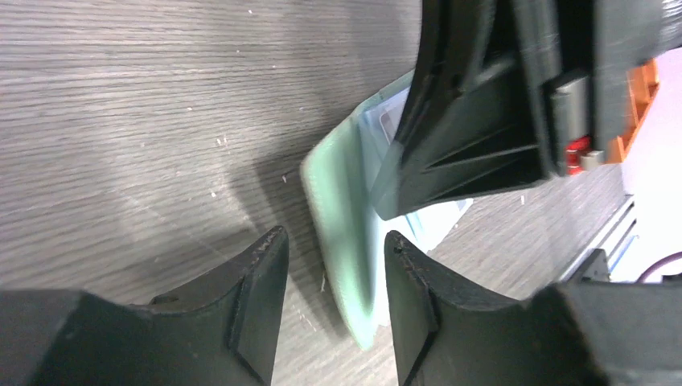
Euclidean the surface at x=117, y=59–the surface at x=519, y=101 = 15 cm
Euclidean the surface at x=149, y=202–the surface at x=646, y=89 = 60 cm
Euclidean the surface at x=322, y=220–the surface at x=365, y=182 = 4 cm
